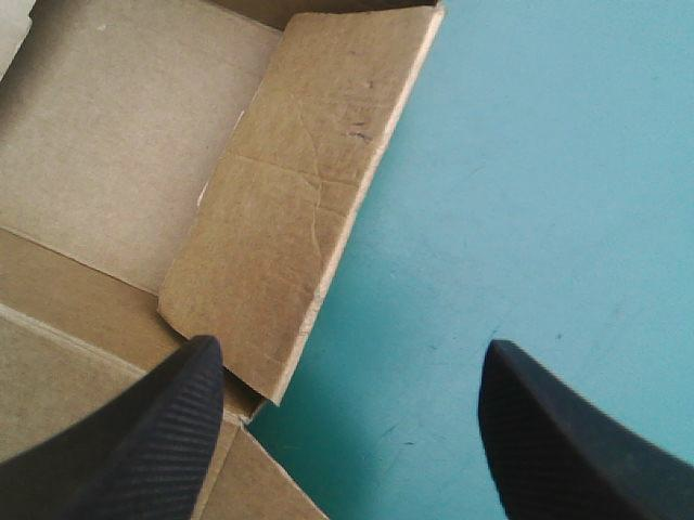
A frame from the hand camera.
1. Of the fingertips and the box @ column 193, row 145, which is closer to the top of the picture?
The box @ column 193, row 145
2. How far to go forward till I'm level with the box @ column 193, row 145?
~209 millimeters
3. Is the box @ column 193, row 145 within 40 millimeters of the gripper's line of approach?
No
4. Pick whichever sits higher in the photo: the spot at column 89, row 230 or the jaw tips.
The spot at column 89, row 230
